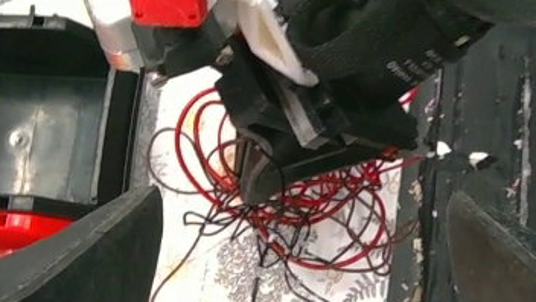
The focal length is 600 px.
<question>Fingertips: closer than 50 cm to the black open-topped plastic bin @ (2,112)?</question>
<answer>yes</answer>
